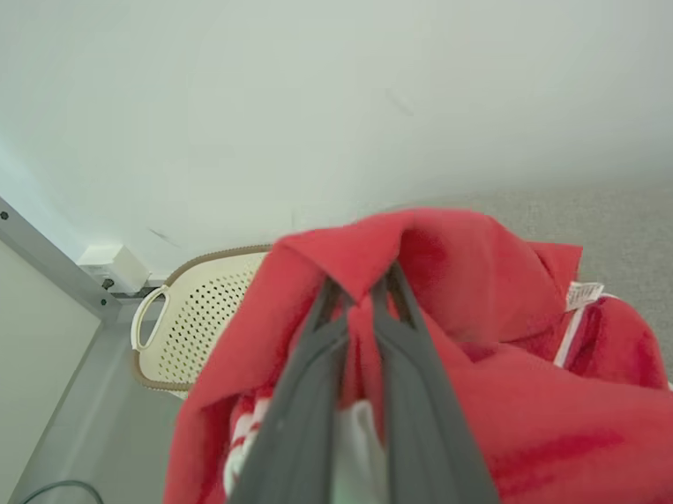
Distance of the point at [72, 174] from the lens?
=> 53.6 cm.
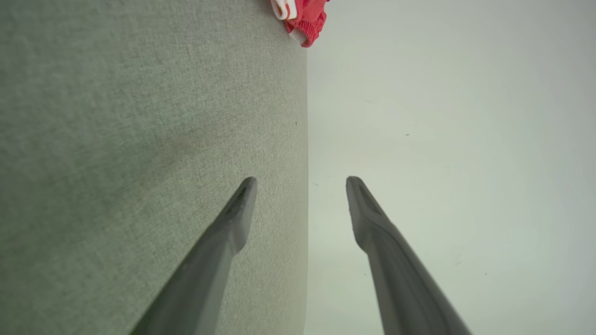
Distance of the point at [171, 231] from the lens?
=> 12.3 cm.
